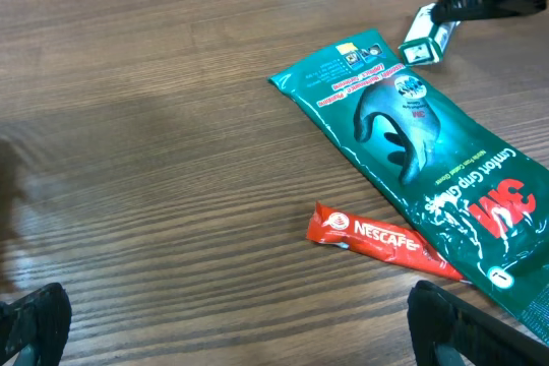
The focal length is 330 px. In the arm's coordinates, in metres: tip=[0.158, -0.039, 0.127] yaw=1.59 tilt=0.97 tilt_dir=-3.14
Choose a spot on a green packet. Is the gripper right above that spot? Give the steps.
Green packet: at (476, 194)
Spot straight below the gripper: (234, 338)
Offset right in the picture ~ 0.193 m
Offset up in the picture ~ 0.104 m
Picture right, in the arm's axes = (cos(yaw), sin(yaw)) = (cos(1.59), sin(1.59)) = (-0.019, 1.000)
Picture up, in the arm's axes = (-sin(yaw), cos(yaw)) = (-1.000, -0.019)
Move = offset right * picture right + offset up * picture up = 0.193 * (-0.019, 1.000) + 0.104 * (-1.000, -0.019) = (-0.108, 0.191) m
Target = tip + move = (0.158, -0.039) + (-0.108, 0.191) = (0.050, 0.152) m
Length of the move = sqrt((-0.108)**2 + 0.191**2) = 0.219 m
Lined up (within 0.02 m)? 0.219 >= 0.02, so no
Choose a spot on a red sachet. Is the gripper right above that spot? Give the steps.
Red sachet: at (394, 244)
Spot straight below the gripper: (234, 338)
Offset right in the picture ~ 0.118 m
Offset up in the picture ~ 0.064 m
Picture right, in the arm's axes = (cos(yaw), sin(yaw)) = (cos(1.59), sin(1.59)) = (-0.019, 1.000)
Picture up, in the arm's axes = (-sin(yaw), cos(yaw)) = (-1.000, -0.019)
Move = offset right * picture right + offset up * picture up = 0.118 * (-0.019, 1.000) + 0.064 * (-1.000, -0.019) = (-0.066, 0.117) m
Target = tip + move = (0.158, -0.039) + (-0.066, 0.117) = (0.092, 0.078) m
Length of the move = sqrt((-0.066)**2 + 0.117**2) = 0.134 m
Lined up (within 0.02 m)? 0.134 >= 0.02, so no
